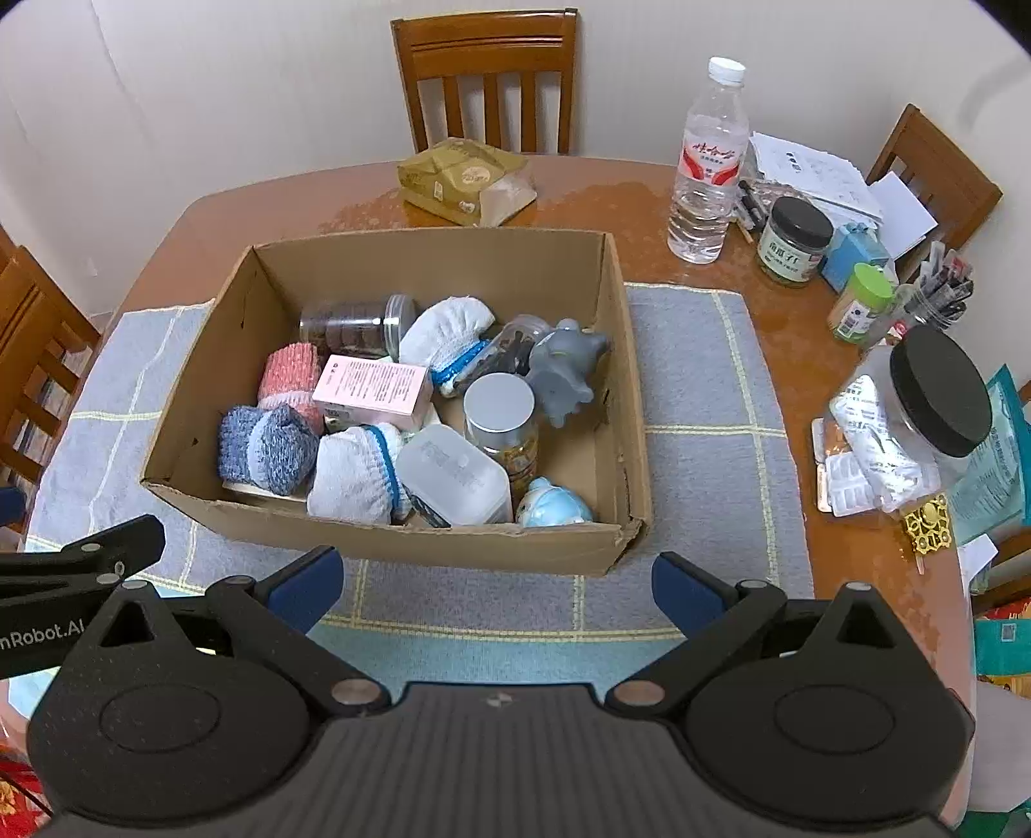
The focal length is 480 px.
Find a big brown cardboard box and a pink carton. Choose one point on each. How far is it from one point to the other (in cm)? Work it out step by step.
Big brown cardboard box: pixel (553, 274), depth: about 35.6 cm
Pink carton: pixel (359, 391), depth: about 32.8 cm
Difference across the image: about 16.8 cm
Depth difference = 35.6 - 32.8 = 2.8 cm
Straight-line distance = sqrt(difference across the image^2 + depth difference^2) = sqrt(16.8^2 + 2.8^2) = 17.0 cm
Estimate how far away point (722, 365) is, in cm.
38.9
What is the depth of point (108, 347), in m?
0.447
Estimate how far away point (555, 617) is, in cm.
29.9
